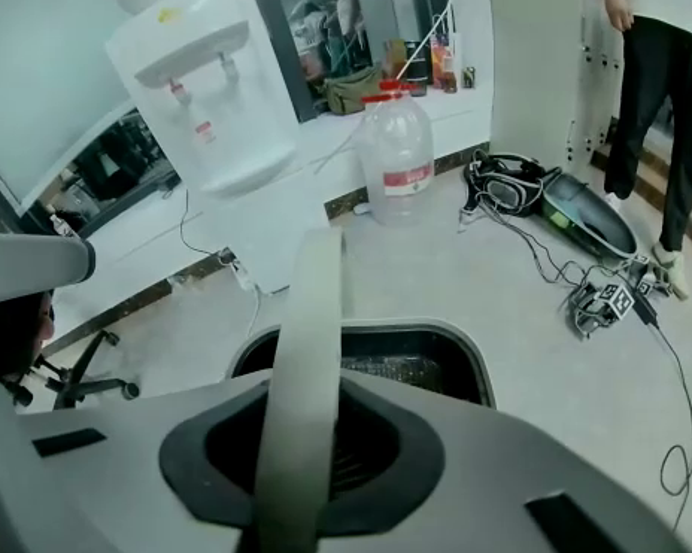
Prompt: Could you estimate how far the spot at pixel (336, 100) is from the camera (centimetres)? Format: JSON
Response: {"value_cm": 78.2}

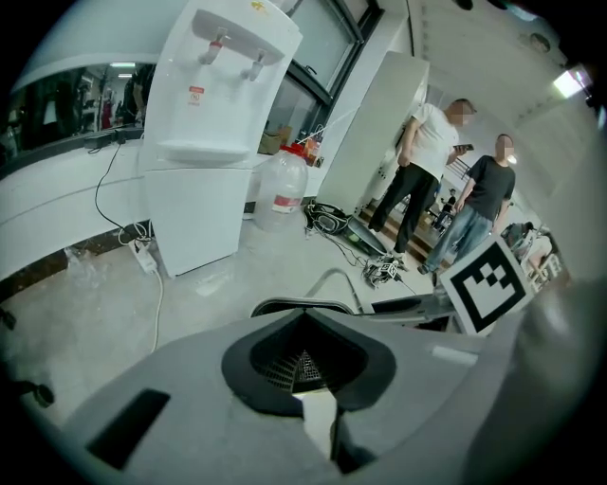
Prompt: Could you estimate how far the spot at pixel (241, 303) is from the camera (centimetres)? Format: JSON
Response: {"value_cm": 48.4}

